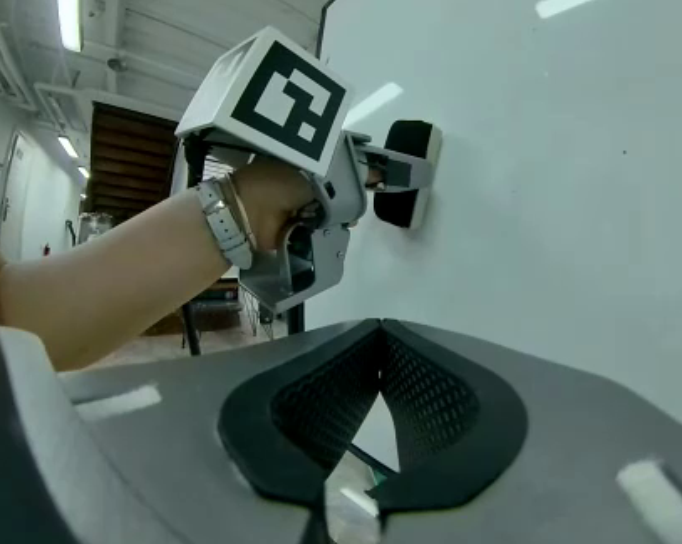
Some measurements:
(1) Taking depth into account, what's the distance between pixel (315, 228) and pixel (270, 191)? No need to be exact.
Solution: Best guess: 4 cm.
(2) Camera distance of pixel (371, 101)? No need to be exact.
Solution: 26 cm or so.
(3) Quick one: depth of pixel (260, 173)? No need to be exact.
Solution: Its depth is about 14 cm.
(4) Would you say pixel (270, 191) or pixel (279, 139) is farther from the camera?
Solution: pixel (270, 191)
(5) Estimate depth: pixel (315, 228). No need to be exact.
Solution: The camera is 16 cm from pixel (315, 228).
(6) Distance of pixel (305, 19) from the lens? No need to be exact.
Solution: Its depth is about 111 cm.
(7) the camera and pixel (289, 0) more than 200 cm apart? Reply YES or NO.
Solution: NO
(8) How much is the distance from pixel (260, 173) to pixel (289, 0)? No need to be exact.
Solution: Just about 173 cm.
